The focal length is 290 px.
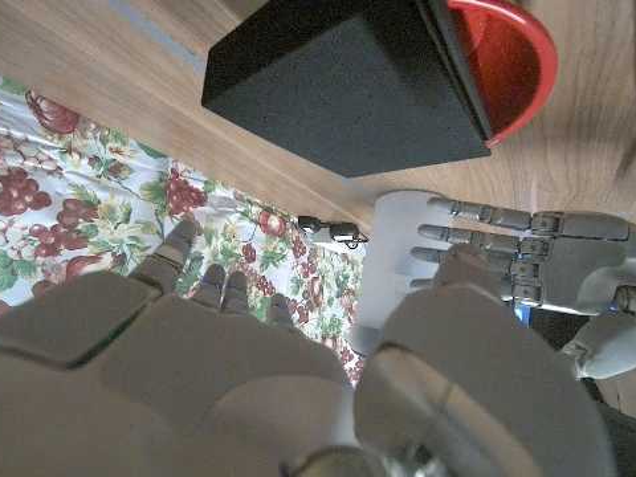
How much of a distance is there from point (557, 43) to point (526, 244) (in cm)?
17.5

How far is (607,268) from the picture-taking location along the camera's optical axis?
0.284m

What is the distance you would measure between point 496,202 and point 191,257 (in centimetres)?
53.8

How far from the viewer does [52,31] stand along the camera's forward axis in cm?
27.2

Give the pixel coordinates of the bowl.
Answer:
(516, 49)

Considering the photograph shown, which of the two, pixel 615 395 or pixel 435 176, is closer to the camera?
pixel 435 176

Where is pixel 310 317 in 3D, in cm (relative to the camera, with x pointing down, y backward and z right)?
(21.0, -84.1, -2.4)

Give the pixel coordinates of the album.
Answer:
(342, 81)

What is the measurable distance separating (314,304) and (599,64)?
72.7cm

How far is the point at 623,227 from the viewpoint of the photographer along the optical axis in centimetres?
28.2

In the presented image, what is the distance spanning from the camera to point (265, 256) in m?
0.704

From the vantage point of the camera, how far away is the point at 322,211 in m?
0.716

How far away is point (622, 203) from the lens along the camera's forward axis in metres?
0.436

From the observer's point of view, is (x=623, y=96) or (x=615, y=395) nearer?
(x=623, y=96)

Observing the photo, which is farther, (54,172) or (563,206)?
(563,206)

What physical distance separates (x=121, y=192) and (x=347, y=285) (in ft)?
2.398

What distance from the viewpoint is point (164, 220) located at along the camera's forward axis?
0.522m

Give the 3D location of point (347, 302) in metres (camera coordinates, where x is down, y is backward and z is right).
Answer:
(0.206, -1.019, 0.099)

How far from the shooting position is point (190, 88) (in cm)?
32.9
